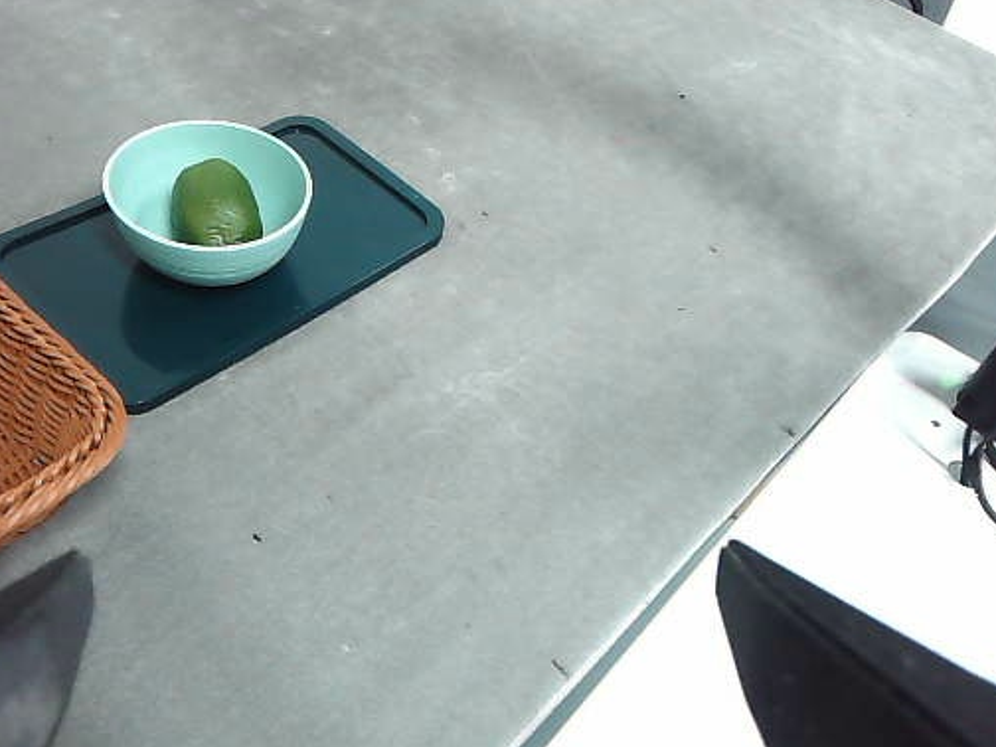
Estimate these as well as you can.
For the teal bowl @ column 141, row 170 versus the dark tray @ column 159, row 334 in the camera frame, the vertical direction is up.
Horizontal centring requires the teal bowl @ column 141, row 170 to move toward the right.
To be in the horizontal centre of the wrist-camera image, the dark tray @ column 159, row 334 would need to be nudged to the right.
